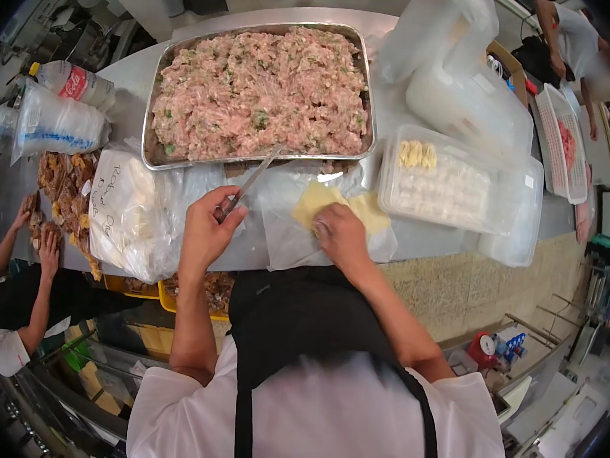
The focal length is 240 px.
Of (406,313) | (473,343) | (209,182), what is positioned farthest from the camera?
(473,343)

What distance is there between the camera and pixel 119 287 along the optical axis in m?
1.241

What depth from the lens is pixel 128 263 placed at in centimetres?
41.2

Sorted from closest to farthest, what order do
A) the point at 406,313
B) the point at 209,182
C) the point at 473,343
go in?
the point at 406,313
the point at 209,182
the point at 473,343

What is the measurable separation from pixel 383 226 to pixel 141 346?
2.168m

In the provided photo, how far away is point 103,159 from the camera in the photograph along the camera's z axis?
0.384 metres

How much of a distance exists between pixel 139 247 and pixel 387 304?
19.74 inches

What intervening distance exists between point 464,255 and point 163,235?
1911 mm

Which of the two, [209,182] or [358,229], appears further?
[209,182]

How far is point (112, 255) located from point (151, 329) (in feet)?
5.154

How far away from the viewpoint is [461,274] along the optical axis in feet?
5.030

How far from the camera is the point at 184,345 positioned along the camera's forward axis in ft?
1.001

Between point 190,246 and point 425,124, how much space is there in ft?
1.883

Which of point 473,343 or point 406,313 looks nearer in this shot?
point 406,313

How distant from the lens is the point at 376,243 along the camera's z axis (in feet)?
1.619

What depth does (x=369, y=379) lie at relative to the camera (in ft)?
0.641

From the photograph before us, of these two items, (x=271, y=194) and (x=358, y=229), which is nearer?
(x=358, y=229)

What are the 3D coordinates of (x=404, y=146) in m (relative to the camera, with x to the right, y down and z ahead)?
(0.190, -0.157, 0.397)

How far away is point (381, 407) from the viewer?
0.164 metres

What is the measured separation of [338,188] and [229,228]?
262 mm

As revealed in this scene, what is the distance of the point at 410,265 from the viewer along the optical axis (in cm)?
149.6

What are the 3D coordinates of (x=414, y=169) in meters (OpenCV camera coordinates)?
(0.224, -0.121, 0.429)

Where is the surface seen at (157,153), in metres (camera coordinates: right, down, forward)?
(-0.334, -0.171, 0.433)
